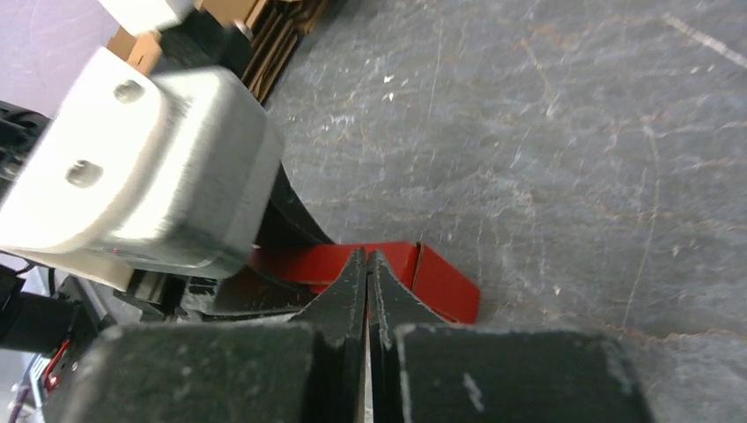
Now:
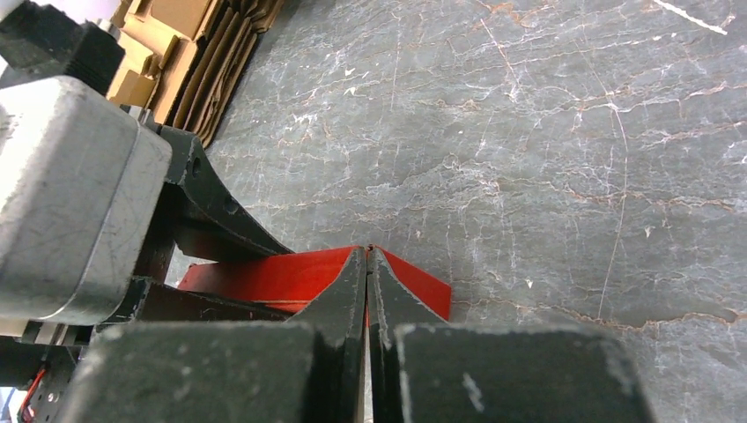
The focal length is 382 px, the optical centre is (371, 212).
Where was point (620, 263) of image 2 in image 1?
[647, 277]
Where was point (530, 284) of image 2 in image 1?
[557, 291]
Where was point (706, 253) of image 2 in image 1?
[732, 274]
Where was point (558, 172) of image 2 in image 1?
[591, 188]
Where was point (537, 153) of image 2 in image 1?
[571, 169]
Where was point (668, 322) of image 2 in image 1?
[690, 336]
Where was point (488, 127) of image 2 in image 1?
[524, 141]
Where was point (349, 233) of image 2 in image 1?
[381, 232]
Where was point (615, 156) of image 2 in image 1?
[647, 177]
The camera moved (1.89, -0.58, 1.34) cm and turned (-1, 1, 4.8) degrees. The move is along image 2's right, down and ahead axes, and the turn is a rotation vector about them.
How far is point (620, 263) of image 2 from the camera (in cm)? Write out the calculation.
Match in image 1: (647, 277)
Lens distortion: small
With the camera's turn undone = (647, 277) rotated by (1, -1, -4.8) degrees = (640, 247)
Parallax in x = 640 - 620 = 20 px
Pixels from centre = 640 - 371 = 269 px
Depth = (focal length * move right - pixels from centre * move ahead) / parallax = (382 * 1.89 - 269 * 1.34) / 20 = (721.98 - 360.46) / 20 = 361.52 / 20 = 18.1 cm
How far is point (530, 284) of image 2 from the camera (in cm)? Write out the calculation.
Match in image 1: (557, 291)
Lens distortion: small
With the camera's turn undone = (557, 291) rotated by (1, -1, -4.8) degrees = (554, 268)
Parallax in x = 554 - 530 = 24 px
Pixels from centre = 554 - 371 = 183 px
Depth = (focal length * move right - pixels from centre * move ahead) / parallax = (382 * 1.89 - 183 * 1.34) / 24 = (721.98 - 245.22) / 24 = 476.76 / 24 = 19.9 cm
